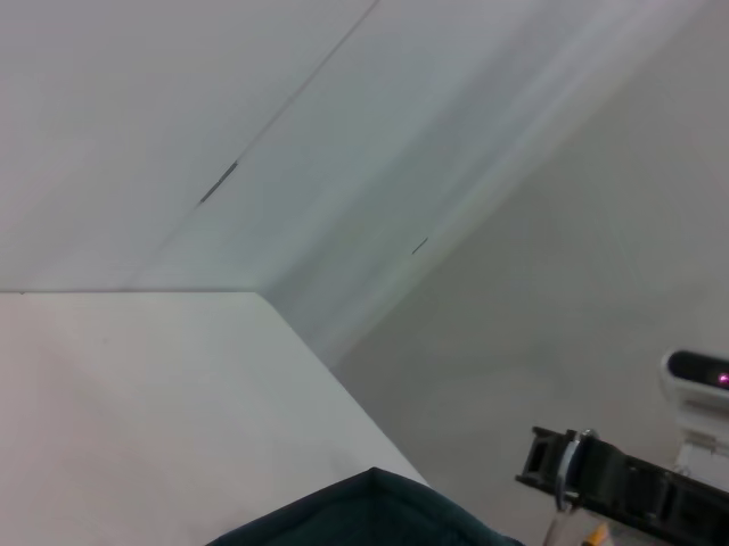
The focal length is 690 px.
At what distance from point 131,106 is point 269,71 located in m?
0.105

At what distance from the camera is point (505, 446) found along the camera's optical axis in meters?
1.537

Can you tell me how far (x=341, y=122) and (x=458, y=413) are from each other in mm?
1065

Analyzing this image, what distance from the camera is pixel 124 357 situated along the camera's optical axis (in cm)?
52.2

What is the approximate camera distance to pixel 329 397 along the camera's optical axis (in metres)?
0.786

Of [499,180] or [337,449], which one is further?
[499,180]

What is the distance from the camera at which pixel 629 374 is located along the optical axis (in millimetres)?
1496

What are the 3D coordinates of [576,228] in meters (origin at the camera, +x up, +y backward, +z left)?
(0.103, -1.488, -0.469)

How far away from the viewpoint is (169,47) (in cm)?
38.2

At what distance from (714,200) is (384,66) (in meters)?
1.118

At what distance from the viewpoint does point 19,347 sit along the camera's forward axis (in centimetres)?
43.9

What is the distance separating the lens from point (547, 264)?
4.924ft

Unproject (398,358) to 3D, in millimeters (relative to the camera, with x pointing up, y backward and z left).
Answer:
(-187, -1555, -92)

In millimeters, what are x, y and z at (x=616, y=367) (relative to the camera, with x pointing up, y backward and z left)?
(-198, -1498, -557)

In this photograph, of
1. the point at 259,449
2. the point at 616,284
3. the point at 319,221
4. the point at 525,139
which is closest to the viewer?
the point at 259,449

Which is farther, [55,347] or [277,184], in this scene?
[277,184]

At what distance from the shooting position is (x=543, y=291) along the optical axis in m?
1.505

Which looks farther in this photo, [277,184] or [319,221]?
[319,221]

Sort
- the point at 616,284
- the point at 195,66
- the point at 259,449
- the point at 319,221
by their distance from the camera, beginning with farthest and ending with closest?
1. the point at 616,284
2. the point at 319,221
3. the point at 259,449
4. the point at 195,66

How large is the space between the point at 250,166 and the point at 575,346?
44.48 inches

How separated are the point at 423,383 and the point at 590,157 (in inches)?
23.89

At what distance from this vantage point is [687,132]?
144.4cm

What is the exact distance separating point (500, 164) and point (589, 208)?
0.384 metres
